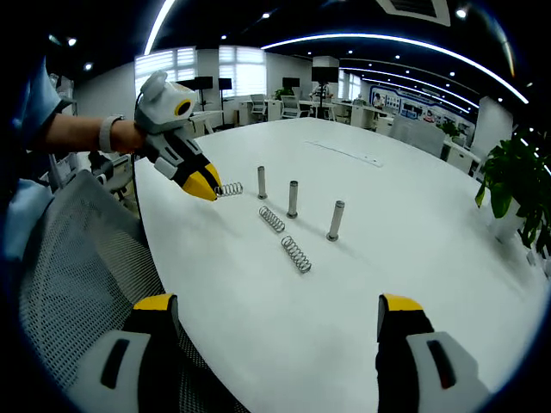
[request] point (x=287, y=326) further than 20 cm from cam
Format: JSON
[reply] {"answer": false}
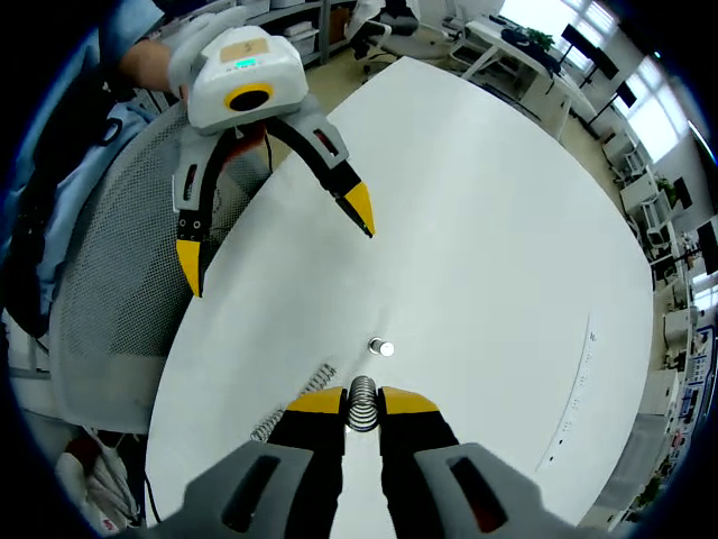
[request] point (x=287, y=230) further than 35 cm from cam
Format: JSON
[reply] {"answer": false}
